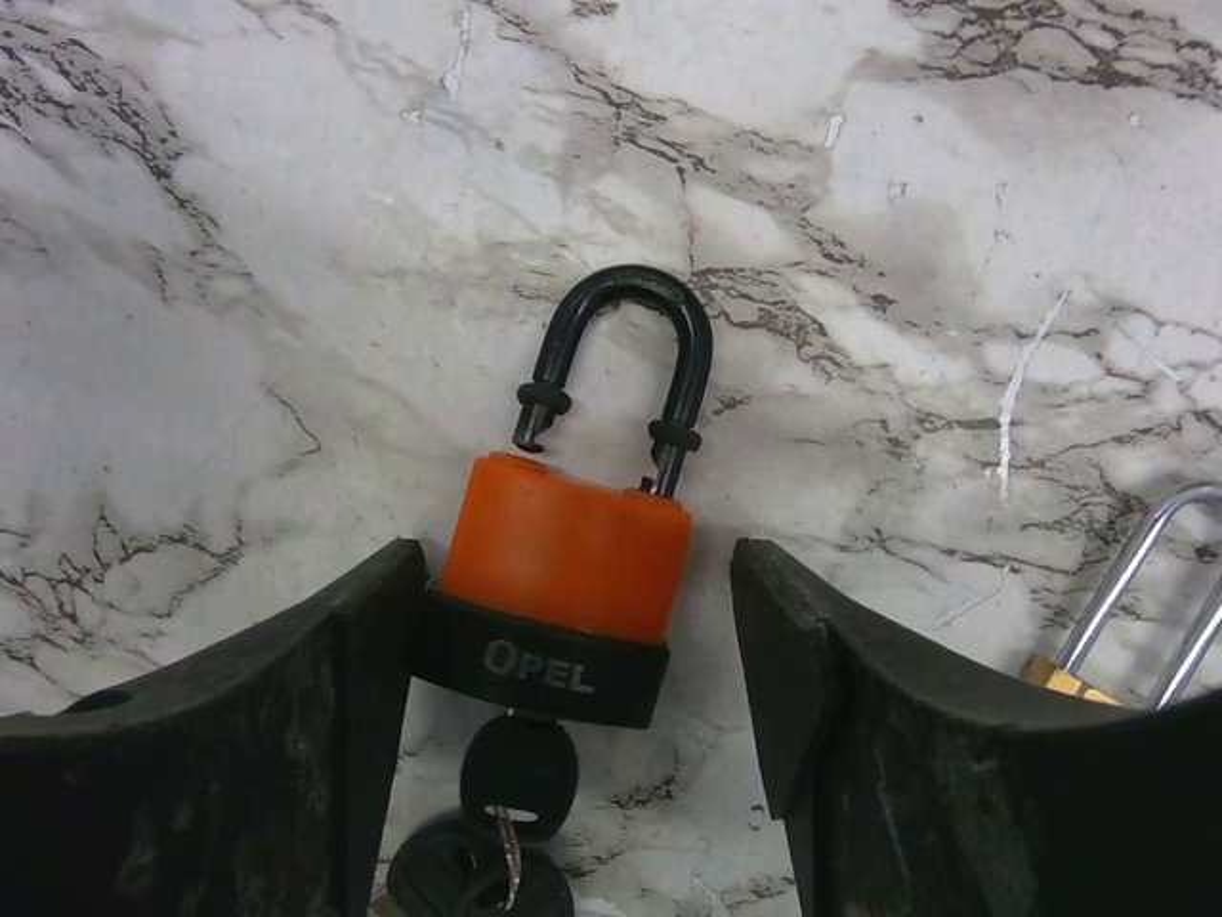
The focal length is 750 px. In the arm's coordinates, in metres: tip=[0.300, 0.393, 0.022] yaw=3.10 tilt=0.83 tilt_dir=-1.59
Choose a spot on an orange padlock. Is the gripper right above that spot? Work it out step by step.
Orange padlock: at (568, 545)
Going straight down, the gripper lands at: (580, 554)
Error right in the image ≈ -0.001 m
Error up in the image ≈ 0.004 m
Image right, in the arm's axes = (cos(yaw), sin(yaw)) = (cos(3.10), sin(3.10)) = (-0.999, 0.042)
Image up, in the arm's axes = (-sin(yaw), cos(yaw)) = (-0.042, -0.999)
Move = error right × image right + error up × image up = -0.001 × (-0.999, 0.042) + 0.004 × (-0.042, -0.999) = (0.001, -0.004) m
Goal = tip + move = (0.300, 0.393) + (0.001, -0.004) = (0.301, 0.389) m
Length of the move = √(0.001² + (-0.004)²) = 0.004 m
Lined up (within 0.02 m)? 0.004 < 0.02, so yes
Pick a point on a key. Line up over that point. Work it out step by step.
Key: at (518, 767)
Going straight down, the gripper lands at: (580, 554)
Error right in the image ≈ -0.011 m
Error up in the image ≈ -0.039 m
Image right, in the arm's axes = (cos(yaw), sin(yaw)) = (cos(3.10), sin(3.10)) = (-0.999, 0.042)
Image up, in the arm's axes = (-sin(yaw), cos(yaw)) = (-0.042, -0.999)
Move = error right × image right + error up × image up = -0.011 × (-0.999, 0.042) + (-0.039) × (-0.042, -0.999) = (0.013, 0.038) m
Goal = tip + move = (0.300, 0.393) + (0.013, 0.038) = (0.313, 0.431) m
Length of the move = √(0.013² + 0.038²) = 0.040 m
Lined up before the move (within 0.02 m)? 0.040 ≥ 0.02, so no
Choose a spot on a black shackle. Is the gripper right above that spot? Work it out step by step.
Black shackle: at (623, 281)
Going straight down, the gripper lands at: (580, 554)
Error right in the image ≈ 0.009 m
Error up in the image ≈ 0.052 m
Image right, in the arm's axes = (cos(yaw), sin(yaw)) = (cos(3.10), sin(3.10)) = (-0.999, 0.042)
Image up, in the arm's axes = (-sin(yaw), cos(yaw)) = (-0.042, -0.999)
Move = error right × image right + error up × image up = 0.009 × (-0.999, 0.042) + 0.052 × (-0.042, -0.999) = (-0.011, -0.052) m
Goal = tip + move = (0.300, 0.393) + (-0.011, -0.052) = (0.289, 0.341) m
Length of the move = √((-0.011)² + (-0.052)²) = 0.053 m
Lined up (within 0.02 m)? 0.053 ≥ 0.02, so no
